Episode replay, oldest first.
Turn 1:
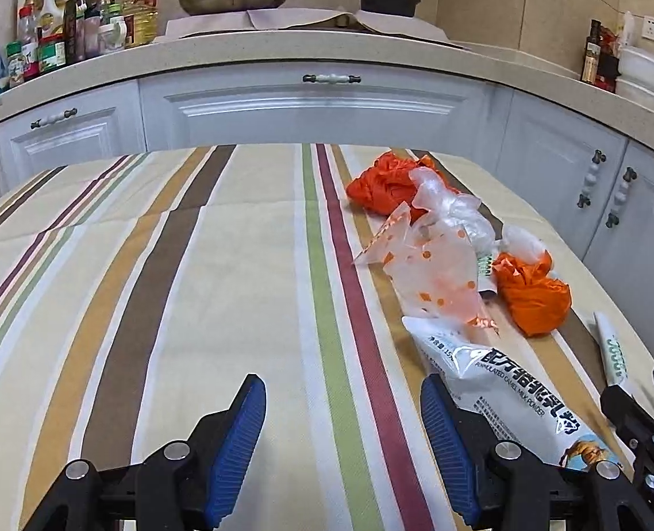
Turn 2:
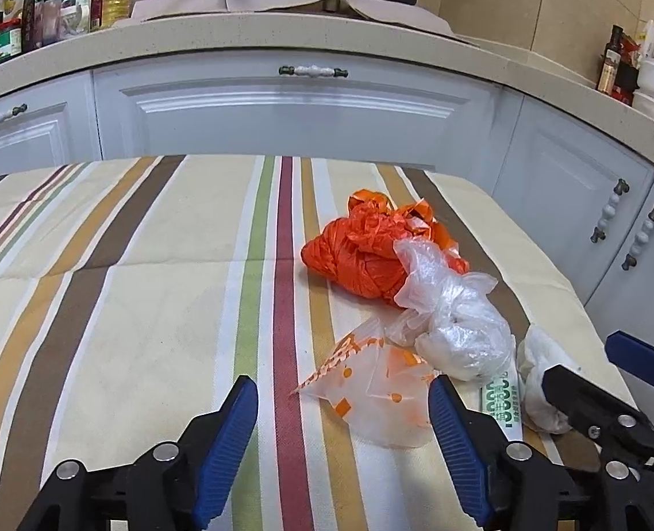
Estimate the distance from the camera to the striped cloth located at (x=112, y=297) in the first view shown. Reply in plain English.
Depth: 21.6 cm.

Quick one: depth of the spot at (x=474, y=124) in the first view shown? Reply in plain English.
About 79.6 cm from the camera.

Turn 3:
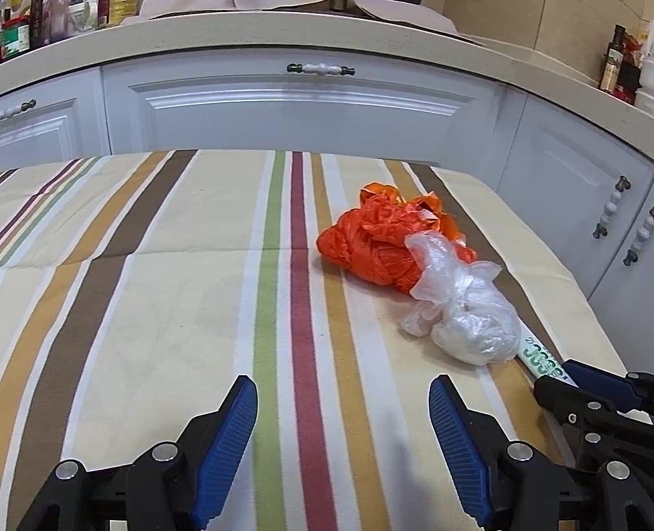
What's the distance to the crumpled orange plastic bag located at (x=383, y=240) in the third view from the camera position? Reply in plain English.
That's 20.1 cm.

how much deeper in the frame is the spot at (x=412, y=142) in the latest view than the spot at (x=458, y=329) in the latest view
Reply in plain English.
Depth difference is 53.3 cm.

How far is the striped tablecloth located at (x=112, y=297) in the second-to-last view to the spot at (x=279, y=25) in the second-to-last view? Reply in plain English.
It comes to 50.1 cm.

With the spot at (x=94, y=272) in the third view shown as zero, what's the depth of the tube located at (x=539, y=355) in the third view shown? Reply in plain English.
Just about -3.6 cm.

